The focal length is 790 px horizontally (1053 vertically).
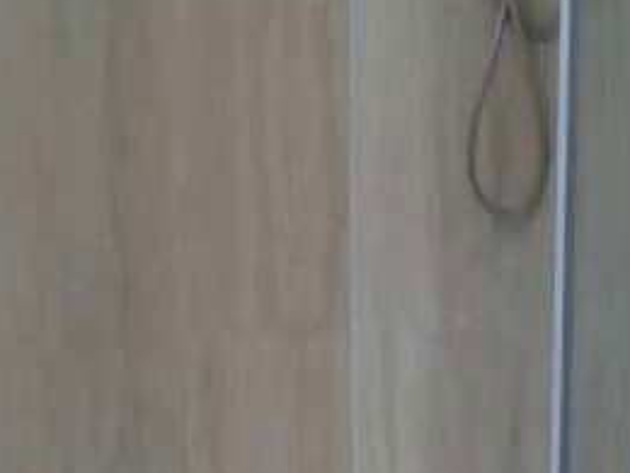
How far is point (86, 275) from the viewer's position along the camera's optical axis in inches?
48.36

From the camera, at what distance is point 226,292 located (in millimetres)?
1356

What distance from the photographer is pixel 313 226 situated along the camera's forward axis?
4.747 feet

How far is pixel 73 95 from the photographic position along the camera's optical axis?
3.998 ft

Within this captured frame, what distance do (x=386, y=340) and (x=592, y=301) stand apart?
46.5 centimetres

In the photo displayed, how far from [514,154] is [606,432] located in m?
0.343

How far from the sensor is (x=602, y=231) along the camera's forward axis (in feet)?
3.458

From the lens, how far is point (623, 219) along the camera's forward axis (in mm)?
1029

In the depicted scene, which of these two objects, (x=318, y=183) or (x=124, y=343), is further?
(x=318, y=183)

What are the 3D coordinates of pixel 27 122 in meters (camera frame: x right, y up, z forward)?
(-0.381, 0.113, 1.182)

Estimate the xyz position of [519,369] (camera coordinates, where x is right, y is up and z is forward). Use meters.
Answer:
(0.316, -0.151, 1.175)

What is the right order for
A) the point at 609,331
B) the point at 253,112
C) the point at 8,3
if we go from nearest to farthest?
the point at 609,331 → the point at 8,3 → the point at 253,112

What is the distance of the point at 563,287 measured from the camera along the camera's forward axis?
23.03 inches

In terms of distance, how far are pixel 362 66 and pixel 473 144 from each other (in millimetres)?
293

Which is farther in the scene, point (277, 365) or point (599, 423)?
point (277, 365)

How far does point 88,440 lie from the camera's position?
4.038ft

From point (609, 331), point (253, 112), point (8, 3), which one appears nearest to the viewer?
point (609, 331)

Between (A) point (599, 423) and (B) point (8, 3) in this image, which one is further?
(B) point (8, 3)

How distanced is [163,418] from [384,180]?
0.480 m

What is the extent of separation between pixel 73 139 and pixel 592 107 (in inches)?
28.90

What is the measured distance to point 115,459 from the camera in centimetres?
125.2

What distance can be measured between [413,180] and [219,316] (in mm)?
366

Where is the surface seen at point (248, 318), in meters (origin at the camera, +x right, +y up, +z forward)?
(-0.104, -0.105, 1.379)
